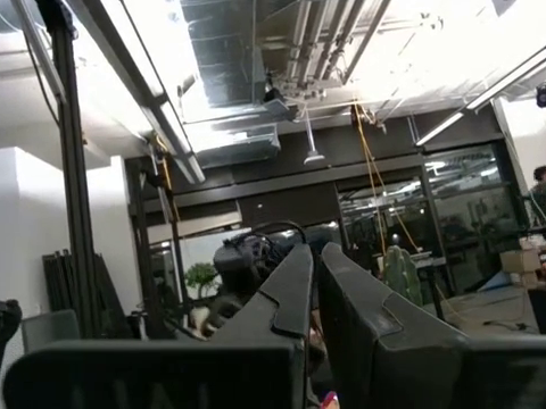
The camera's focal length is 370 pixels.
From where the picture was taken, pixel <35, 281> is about 134 in away.
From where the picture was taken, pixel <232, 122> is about 162 in away.
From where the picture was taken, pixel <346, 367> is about 3 in away.
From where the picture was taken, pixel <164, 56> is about 121 in away.
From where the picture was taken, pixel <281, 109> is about 155 in away.
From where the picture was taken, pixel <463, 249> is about 200 in away.
